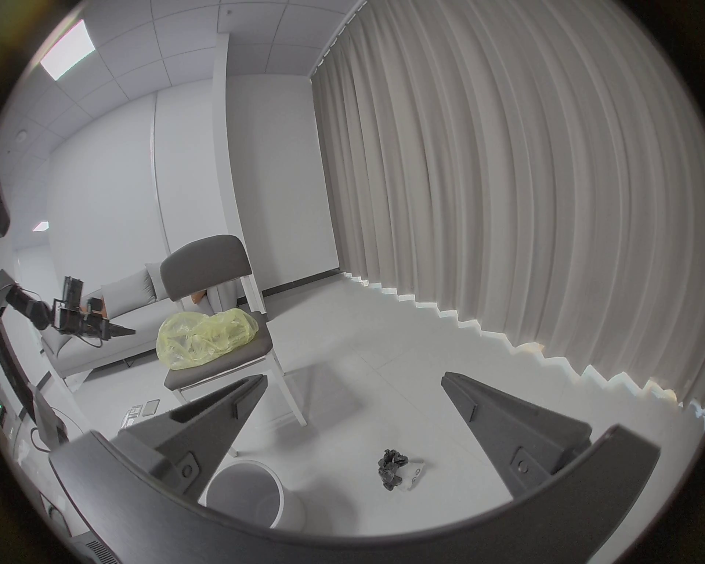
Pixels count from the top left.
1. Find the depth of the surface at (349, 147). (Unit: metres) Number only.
1.54
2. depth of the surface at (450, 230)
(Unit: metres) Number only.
1.06
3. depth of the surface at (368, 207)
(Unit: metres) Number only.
1.55
